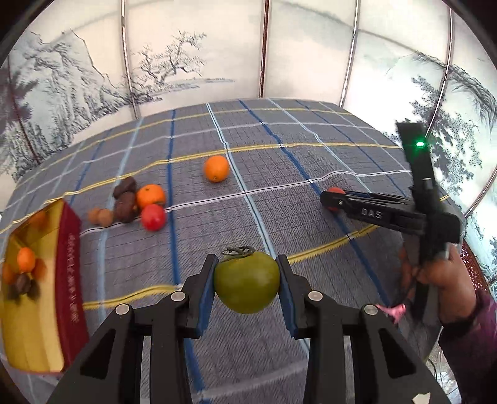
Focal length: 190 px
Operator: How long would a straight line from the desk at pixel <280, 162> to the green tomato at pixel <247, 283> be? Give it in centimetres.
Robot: Best guess: 25.8 cm.
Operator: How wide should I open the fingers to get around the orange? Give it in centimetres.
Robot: That'd be about 3.7 cm.
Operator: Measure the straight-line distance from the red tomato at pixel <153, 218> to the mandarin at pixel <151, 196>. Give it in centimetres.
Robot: Close to 3.5 cm.
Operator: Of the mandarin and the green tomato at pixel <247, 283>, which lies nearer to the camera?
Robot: That would be the green tomato.
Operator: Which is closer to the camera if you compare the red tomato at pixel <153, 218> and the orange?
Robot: Closer: the red tomato
